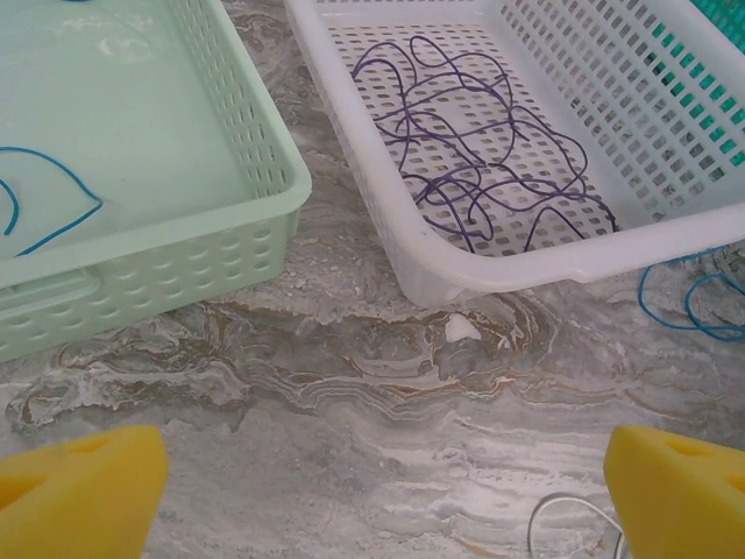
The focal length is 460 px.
The light green basket seen at (x=143, y=93) is how far from the camera?
12.0 inches
Current distance from fingertips to the white basket seen at (x=583, y=58)?
14.6 inches
which way to nudge the arm for the light green basket seen at (x=143, y=93), left or right
Left
Looking at the wrist feed, should the fingers be moved up or down to point at the light green basket seen at (x=143, y=93)?
Up
